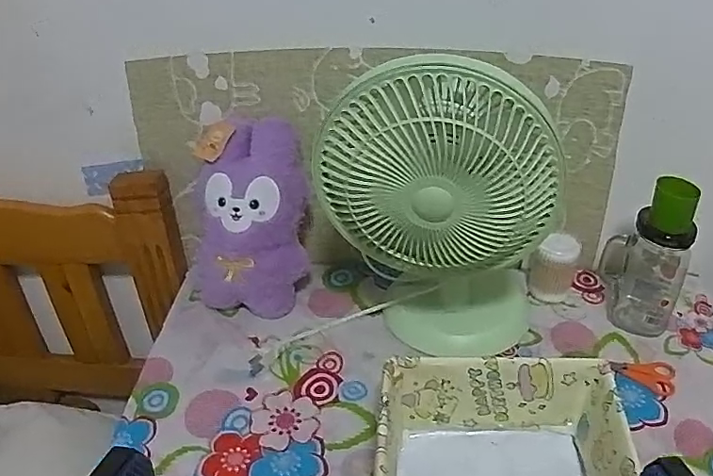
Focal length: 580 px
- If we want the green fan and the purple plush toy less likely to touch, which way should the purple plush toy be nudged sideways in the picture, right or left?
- left
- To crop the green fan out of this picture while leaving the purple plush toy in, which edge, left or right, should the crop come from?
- right
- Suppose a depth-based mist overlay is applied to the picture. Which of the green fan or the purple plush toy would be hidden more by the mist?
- the purple plush toy
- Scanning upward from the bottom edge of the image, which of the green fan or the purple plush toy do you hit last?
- the green fan
